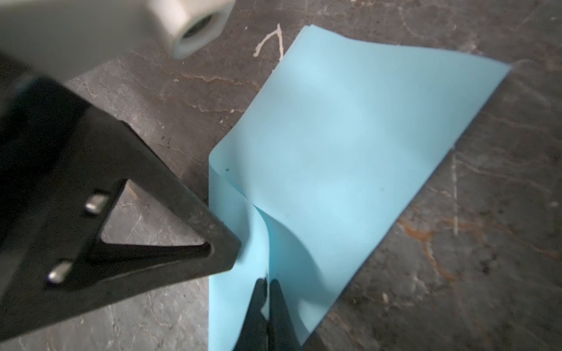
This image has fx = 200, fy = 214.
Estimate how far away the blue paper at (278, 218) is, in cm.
10.0
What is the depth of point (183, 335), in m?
0.110
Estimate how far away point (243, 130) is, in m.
0.122
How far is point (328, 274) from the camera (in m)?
0.090
